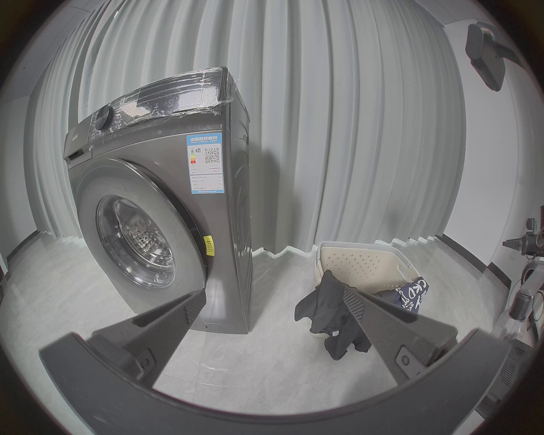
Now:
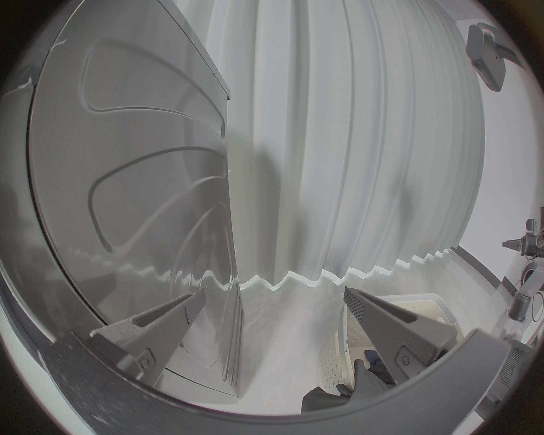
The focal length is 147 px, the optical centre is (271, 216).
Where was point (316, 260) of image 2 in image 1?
[308, 234]
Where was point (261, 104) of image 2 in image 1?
[267, 122]
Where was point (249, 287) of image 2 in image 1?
[256, 256]
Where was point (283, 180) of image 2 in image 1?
[281, 173]
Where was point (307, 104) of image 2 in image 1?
[298, 121]
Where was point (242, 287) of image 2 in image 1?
[251, 256]
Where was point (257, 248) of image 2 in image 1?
[263, 224]
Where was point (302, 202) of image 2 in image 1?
[296, 189]
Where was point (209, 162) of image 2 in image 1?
[245, 159]
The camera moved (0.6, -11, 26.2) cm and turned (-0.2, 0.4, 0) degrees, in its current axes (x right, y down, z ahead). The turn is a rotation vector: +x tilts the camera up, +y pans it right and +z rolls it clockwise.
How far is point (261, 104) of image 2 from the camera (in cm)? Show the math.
Match in image 1: (267, 122)
Lens distortion: too large to triangulate
Depth by eye: about 46.4 cm
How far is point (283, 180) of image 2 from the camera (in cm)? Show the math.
Match in image 1: (281, 173)
Lens distortion: small
Without the rotation = (281, 173) rotated by (0.2, -0.4, 0) degrees = (280, 172)
Parallax in y = 172 - 180 = -8 px, too small to triangulate
Depth by eye: about 52.8 cm
